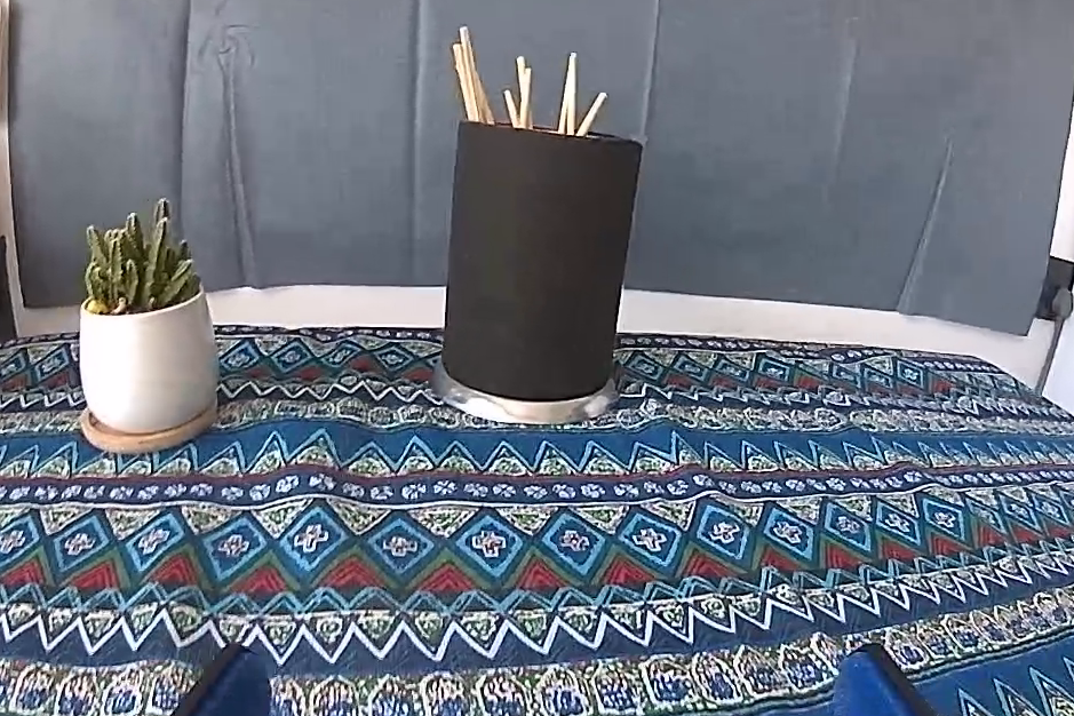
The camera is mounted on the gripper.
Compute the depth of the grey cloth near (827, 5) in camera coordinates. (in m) 0.539 meters
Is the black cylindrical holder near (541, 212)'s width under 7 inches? yep
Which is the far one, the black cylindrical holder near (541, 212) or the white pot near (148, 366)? the black cylindrical holder
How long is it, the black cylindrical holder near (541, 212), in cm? 16.2 centimeters
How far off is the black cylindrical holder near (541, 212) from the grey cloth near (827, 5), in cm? 44.7 centimeters
